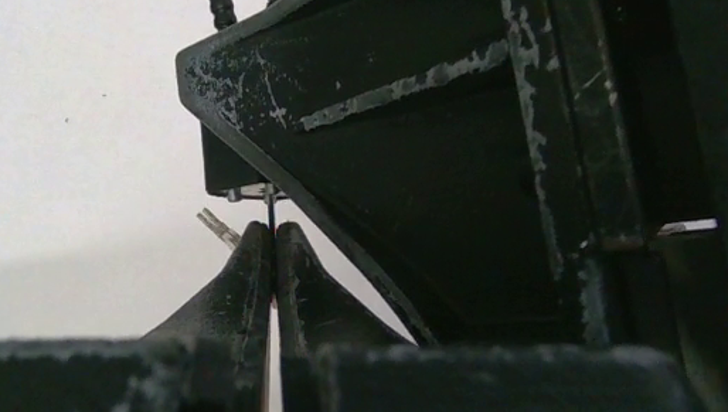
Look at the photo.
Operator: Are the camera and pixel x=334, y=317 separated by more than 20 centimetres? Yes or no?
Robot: No
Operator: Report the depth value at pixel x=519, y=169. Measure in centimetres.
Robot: 9.2 centimetres
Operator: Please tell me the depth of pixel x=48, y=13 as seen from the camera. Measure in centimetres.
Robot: 25.9 centimetres
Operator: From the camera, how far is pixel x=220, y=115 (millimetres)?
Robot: 122 millimetres
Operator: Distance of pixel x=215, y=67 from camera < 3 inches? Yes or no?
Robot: No
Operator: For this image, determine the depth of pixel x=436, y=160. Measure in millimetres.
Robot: 99 millimetres
